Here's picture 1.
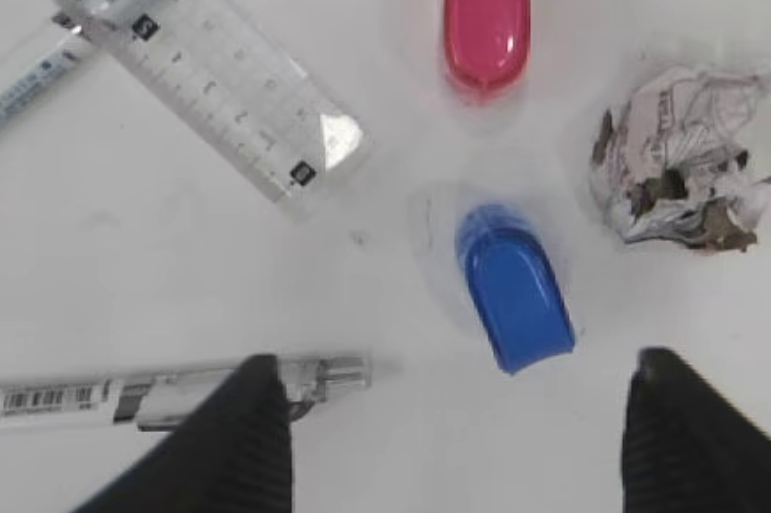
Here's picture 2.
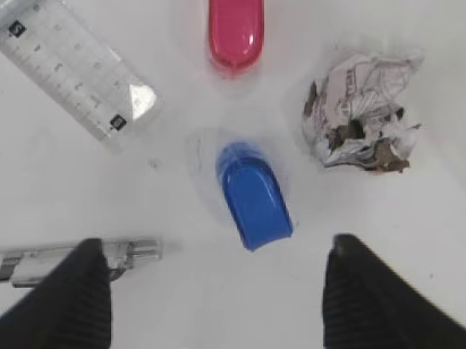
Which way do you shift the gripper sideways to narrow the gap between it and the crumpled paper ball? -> right
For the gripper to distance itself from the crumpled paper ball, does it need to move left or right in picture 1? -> left
